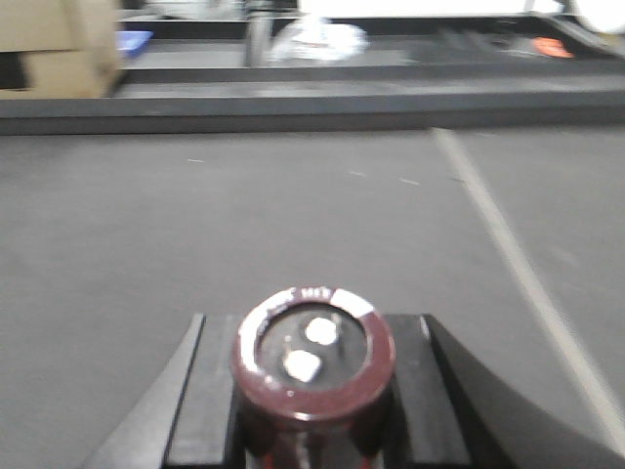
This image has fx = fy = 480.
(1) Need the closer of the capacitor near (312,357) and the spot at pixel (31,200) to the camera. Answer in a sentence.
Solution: That would be the capacitor near (312,357).
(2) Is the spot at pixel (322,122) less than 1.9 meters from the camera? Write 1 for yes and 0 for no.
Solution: 1
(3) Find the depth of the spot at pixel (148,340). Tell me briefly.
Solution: Approximately 0.572 meters.
